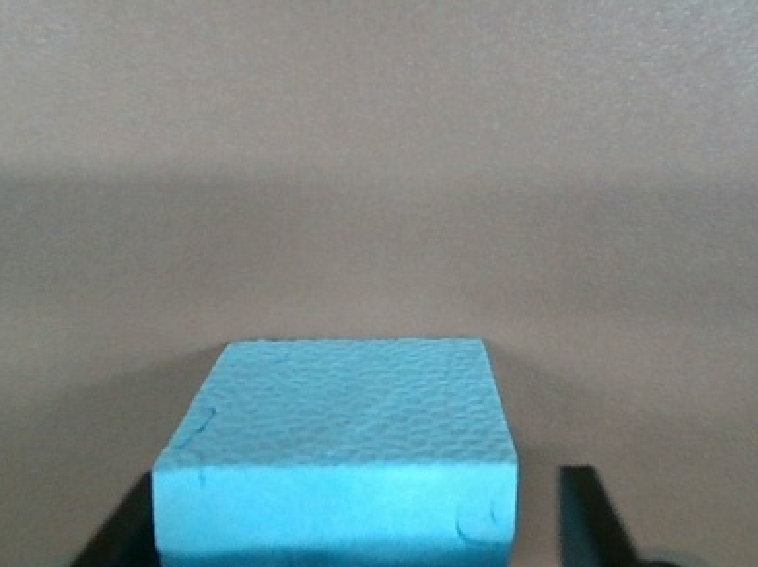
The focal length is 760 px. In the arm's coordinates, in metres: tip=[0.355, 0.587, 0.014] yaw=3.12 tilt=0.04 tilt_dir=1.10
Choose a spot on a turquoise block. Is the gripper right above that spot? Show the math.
Turquoise block: pixel (341, 492)
Spot straight below the gripper: (372, 486)
Gap right in the picture: about -0.002 m
Gap up in the picture: about 0.024 m
Picture right, in the arm's axes = (cos(yaw), sin(yaw)) = (cos(3.12), sin(3.12)) = (-1.000, 0.022)
Picture up, in the arm's axes = (-sin(yaw), cos(yaw)) = (-0.022, -1.000)
Move = gap right * picture right + gap up * picture up = -0.002 * (-1.000, 0.022) + 0.024 * (-0.022, -1.000) = (0.001, -0.024) m
Goal = tip + move = (0.355, 0.587) + (0.001, -0.024) = (0.356, 0.563) m
Distance to move = sqrt(0.001^2 + (-0.024)^2) = 0.024 m
Lined up (within 0.02 m)? 0.024 >= 0.02, so no
